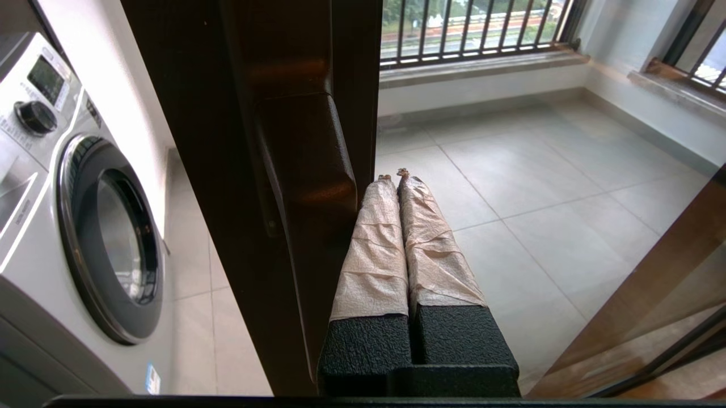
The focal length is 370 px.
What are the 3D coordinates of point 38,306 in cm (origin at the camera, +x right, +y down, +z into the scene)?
(-48.0, 13.7, 53.4)

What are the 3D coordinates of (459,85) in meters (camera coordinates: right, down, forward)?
(0.513, -0.698, 2.038)

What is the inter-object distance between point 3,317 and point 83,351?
0.14 meters

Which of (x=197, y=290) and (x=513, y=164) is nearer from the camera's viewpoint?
(x=197, y=290)

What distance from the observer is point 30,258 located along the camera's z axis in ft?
1.75

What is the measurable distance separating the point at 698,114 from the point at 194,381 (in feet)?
8.53

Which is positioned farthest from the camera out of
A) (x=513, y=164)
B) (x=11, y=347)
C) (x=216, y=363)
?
(x=513, y=164)

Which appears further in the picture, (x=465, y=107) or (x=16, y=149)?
(x=465, y=107)

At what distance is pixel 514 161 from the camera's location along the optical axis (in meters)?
1.99

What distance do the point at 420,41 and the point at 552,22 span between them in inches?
36.04

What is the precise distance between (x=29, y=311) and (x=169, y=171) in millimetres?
1194

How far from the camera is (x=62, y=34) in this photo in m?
0.83

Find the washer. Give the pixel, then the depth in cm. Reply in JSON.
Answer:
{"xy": [85, 226], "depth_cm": 66.3}

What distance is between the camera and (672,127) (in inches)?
80.25

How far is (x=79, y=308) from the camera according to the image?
0.62 meters

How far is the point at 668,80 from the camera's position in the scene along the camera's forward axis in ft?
6.83

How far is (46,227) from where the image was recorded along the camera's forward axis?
1.891 feet

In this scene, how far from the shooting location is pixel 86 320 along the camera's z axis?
0.64 m
